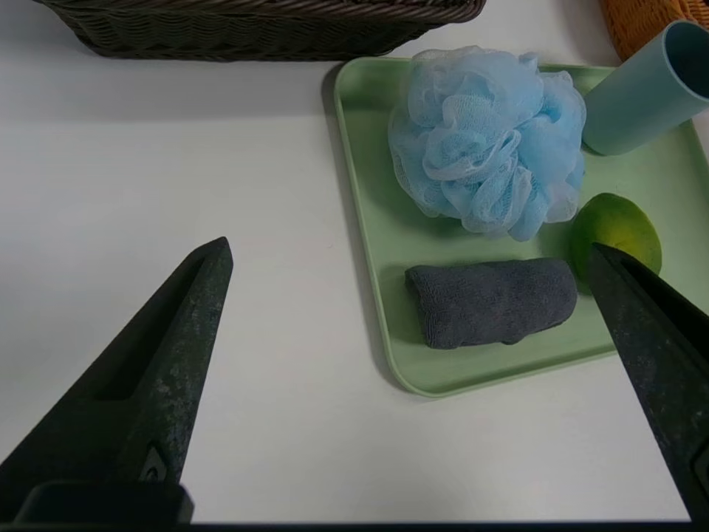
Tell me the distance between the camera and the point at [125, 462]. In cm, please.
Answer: I'd say 6.7 centimetres.
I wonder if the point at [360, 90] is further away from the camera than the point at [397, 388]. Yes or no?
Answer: Yes
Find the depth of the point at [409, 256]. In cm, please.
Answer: Maybe 35.6 centimetres.
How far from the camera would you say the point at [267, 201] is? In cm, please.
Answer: Its depth is about 34.0 centimetres.
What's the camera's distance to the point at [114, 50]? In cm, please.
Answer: 32.3 centimetres.
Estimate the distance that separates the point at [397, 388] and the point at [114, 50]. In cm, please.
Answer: Best guess: 29.9 centimetres.
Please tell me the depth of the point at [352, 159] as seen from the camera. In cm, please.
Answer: Close to 35.4 centimetres.
